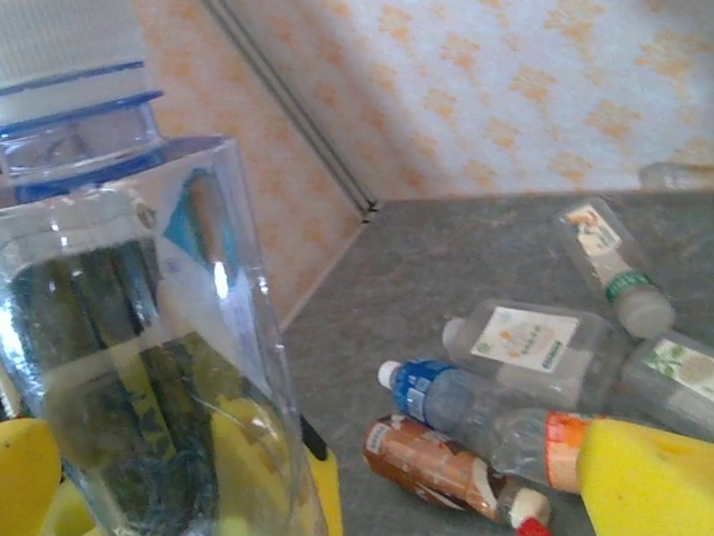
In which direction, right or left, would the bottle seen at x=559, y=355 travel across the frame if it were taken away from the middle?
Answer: right
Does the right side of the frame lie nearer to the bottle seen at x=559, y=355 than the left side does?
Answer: yes
